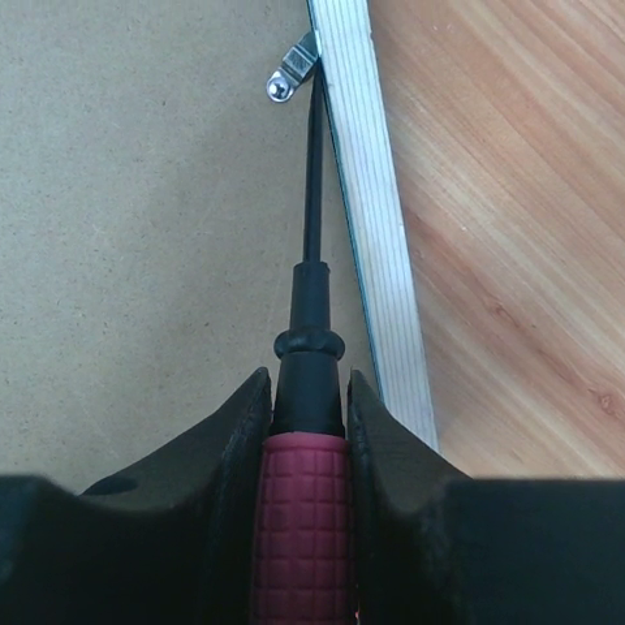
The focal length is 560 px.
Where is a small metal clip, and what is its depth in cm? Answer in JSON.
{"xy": [293, 74], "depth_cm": 16.6}
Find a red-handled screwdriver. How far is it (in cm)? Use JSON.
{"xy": [304, 593], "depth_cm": 9.7}
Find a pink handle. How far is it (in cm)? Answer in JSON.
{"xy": [304, 508], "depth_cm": 10.7}
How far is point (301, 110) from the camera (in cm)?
16.9
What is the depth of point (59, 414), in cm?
17.6
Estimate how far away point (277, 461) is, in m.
0.113
